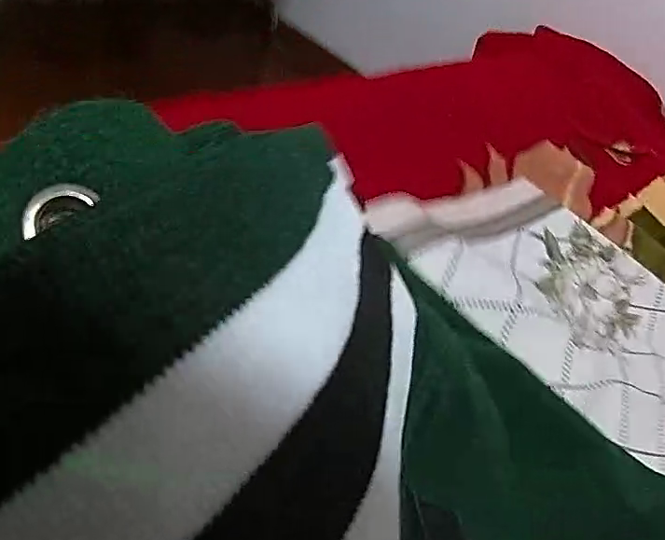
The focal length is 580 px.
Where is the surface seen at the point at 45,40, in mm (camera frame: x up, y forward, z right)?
(689, 1432, -834)

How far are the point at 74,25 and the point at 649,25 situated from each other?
1582mm

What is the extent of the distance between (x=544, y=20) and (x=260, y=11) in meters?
1.00

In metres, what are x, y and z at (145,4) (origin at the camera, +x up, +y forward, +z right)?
(0.908, 1.711, -0.623)

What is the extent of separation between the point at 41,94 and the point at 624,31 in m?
1.41

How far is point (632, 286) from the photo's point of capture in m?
0.56

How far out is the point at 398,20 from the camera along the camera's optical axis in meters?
1.50

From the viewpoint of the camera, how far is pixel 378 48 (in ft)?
5.20

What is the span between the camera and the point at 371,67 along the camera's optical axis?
1.62 meters

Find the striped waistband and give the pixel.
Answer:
(174, 477)

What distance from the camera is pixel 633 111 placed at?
1045 millimetres

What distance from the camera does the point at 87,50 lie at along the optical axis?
1.46m

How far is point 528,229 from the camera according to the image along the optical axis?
1.793ft

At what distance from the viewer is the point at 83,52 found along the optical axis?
145.1 cm
